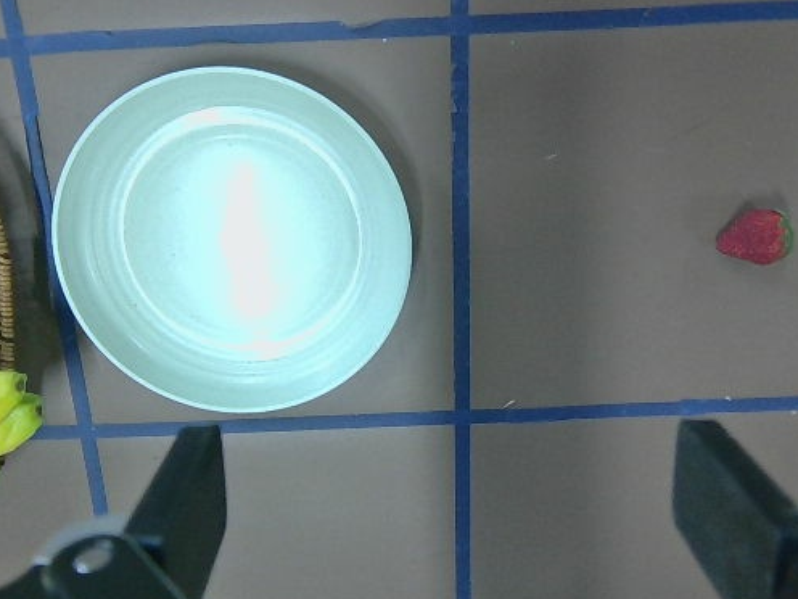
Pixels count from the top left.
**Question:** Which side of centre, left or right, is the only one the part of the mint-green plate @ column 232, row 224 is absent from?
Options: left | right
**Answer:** right

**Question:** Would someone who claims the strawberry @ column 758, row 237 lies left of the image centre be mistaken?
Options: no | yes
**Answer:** yes

